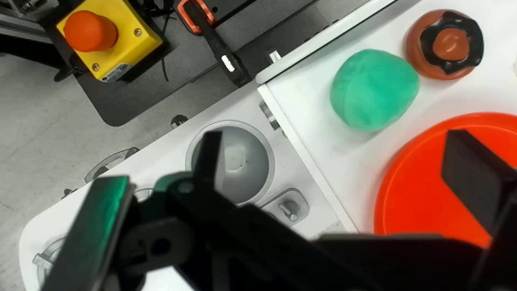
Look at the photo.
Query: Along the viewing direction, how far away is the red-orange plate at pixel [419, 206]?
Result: Somewhere near 35.5 cm.
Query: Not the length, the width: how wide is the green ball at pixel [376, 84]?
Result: My estimate is 6.5 cm.
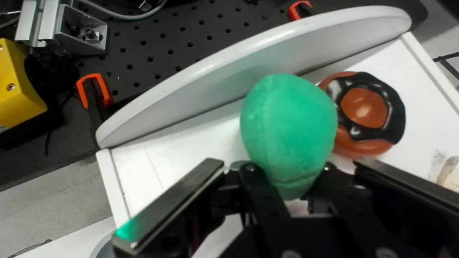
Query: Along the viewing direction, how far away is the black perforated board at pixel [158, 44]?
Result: Somewhere near 31.9 cm.
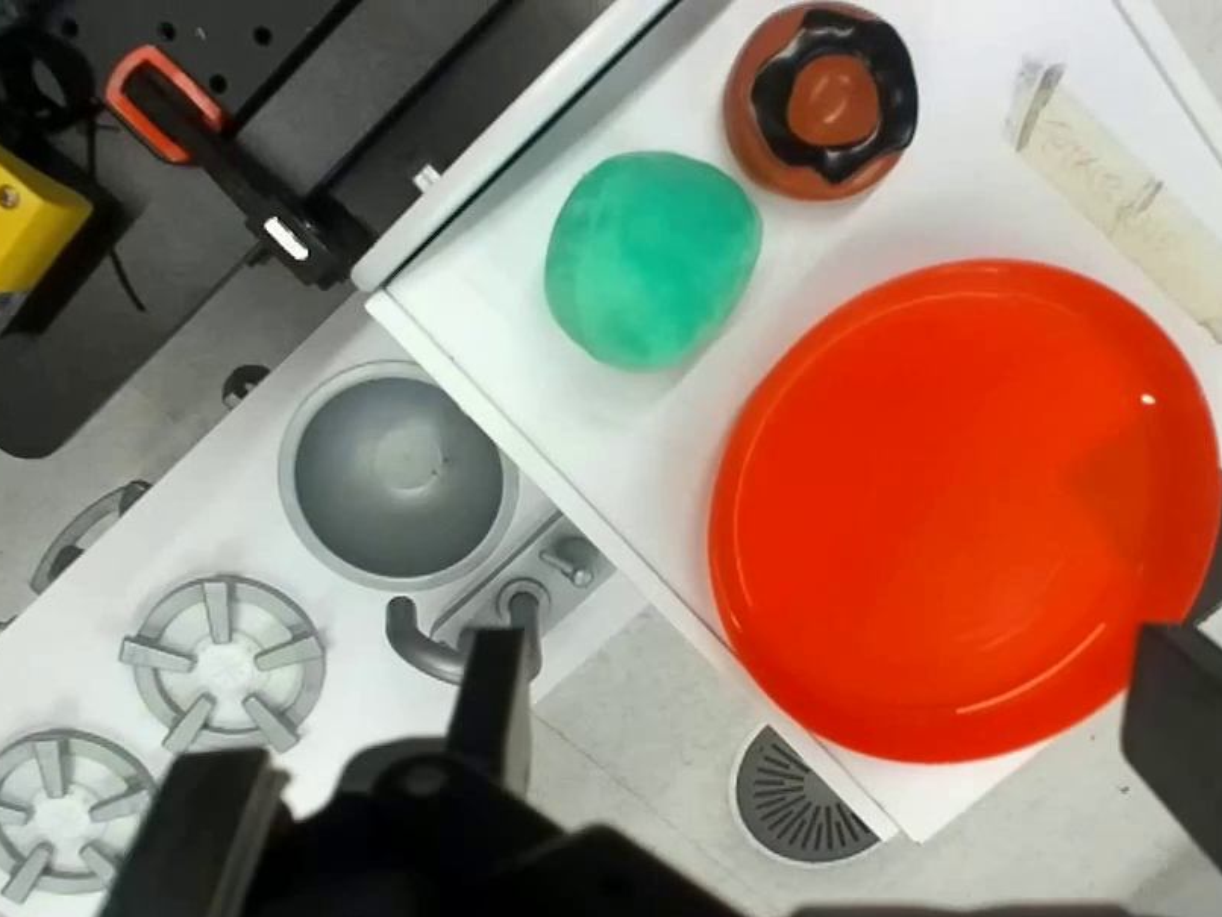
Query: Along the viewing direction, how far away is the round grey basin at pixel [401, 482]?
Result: Somewhere near 81.0 cm.
